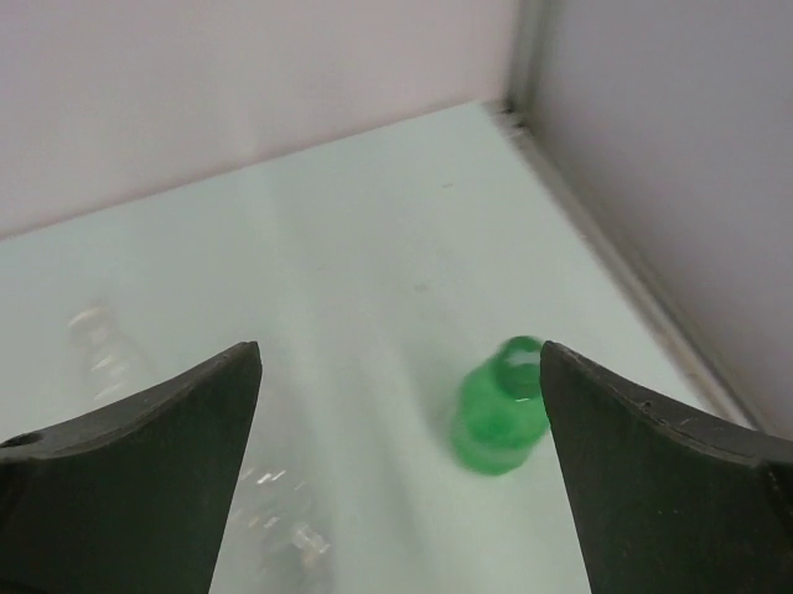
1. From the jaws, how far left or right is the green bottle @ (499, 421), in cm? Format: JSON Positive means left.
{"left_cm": -6.0}
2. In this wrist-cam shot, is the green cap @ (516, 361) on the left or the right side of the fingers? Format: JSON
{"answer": "right"}
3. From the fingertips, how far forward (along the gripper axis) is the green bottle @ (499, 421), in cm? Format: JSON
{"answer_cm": 4.5}
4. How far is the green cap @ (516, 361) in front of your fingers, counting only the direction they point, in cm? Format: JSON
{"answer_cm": 5.3}
